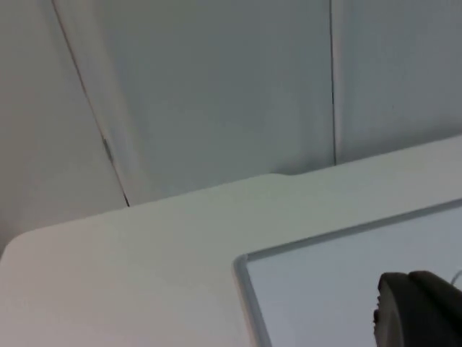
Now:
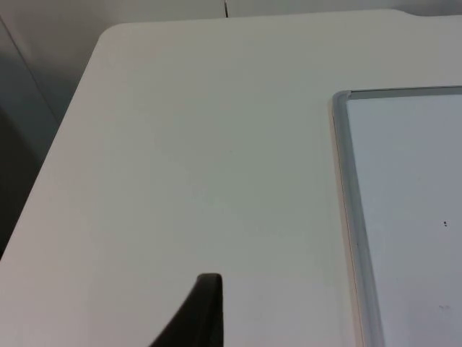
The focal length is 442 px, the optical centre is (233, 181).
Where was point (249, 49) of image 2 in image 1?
[152, 231]
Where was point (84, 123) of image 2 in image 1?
out of view
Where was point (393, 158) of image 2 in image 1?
[297, 312]
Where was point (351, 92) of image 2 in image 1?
[248, 255]
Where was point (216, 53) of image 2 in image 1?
[121, 242]
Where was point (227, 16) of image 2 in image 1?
[128, 206]
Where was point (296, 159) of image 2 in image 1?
[210, 333]
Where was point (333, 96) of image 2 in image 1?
[233, 262]
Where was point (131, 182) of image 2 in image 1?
out of view
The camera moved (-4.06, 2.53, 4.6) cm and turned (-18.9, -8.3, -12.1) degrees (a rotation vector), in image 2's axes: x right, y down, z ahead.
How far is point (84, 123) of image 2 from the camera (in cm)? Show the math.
Match in image 1: out of view, so can't triangulate
Estimated depth ≈ 60.8 cm
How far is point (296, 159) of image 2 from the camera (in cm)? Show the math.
Match in image 1: (210, 333)
Lens distortion: small
With the camera's turn undone = (210, 333) rotated by (18.9, 8.3, 12.1) degrees = (259, 181)
Parallax in x = 259 - 296 = -37 px
Pixels from centre = 259 - 233 = 26 px
Depth = (focal length × move right - pixels from centre × move ahead) / parallax = (442 × (-4.06) - 26 × 4.6) / (-37) = (-1794.52 - 119.6) / (-37) = -1914.12 / (-37) = 51.7 cm
